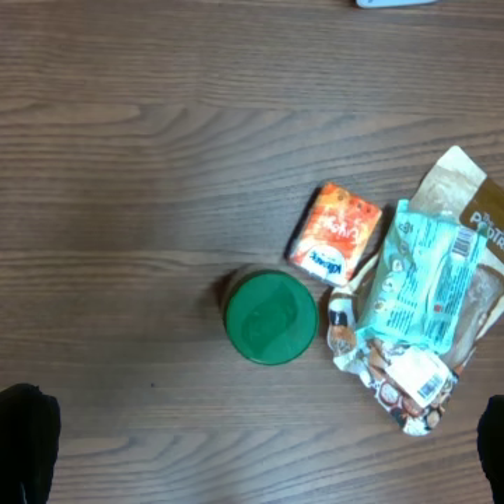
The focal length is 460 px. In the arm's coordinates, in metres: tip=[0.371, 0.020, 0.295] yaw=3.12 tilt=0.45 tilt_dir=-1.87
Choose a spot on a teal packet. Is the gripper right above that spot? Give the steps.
Teal packet: at (433, 249)
Spot straight below the gripper: (216, 283)
Offset right in the picture ≈ 0.174 m
Offset up in the picture ≈ 0.033 m
Picture right, in the arm's axes = (cos(yaw), sin(yaw)) = (cos(3.12), sin(3.12)) = (-1.000, 0.022)
Picture up, in the arm's axes = (-sin(yaw), cos(yaw)) = (-0.022, -1.000)
Move = offset right · picture right + offset up · picture up = 0.174 · (-1.000, 0.022) + 0.033 · (-0.022, -1.000) = (-0.175, -0.029) m
Goal = tip + move = (0.371, 0.020) + (-0.175, -0.029) = (0.196, -0.009) m
Length of the move = √((-0.175)² + (-0.029)²) = 0.177 m
Lined up (within 0.02 m)? 0.177 ≥ 0.02, so no
